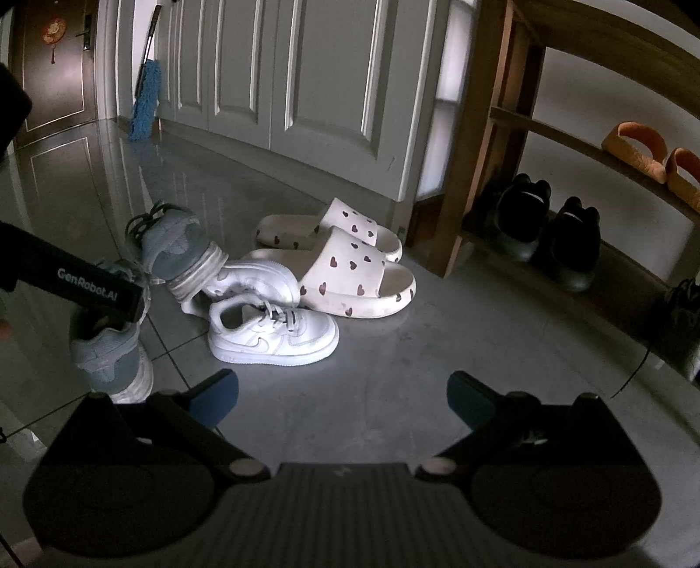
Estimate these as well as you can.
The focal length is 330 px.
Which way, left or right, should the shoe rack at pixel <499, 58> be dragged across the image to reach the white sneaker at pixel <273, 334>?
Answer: Left
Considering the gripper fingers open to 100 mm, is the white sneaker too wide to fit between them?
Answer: No
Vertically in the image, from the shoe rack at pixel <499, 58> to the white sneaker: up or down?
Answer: Down
